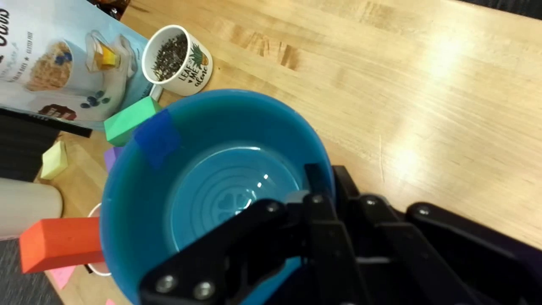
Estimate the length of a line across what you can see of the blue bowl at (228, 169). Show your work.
Physical size: about 12.8 cm
Edge pixels: (100, 233), (307, 122)
Size in the image = sqrt((307 - 100)^2 + (233 - 122)^2) = 235 px
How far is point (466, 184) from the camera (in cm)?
28.1
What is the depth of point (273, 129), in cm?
19.4
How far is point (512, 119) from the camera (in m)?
0.274
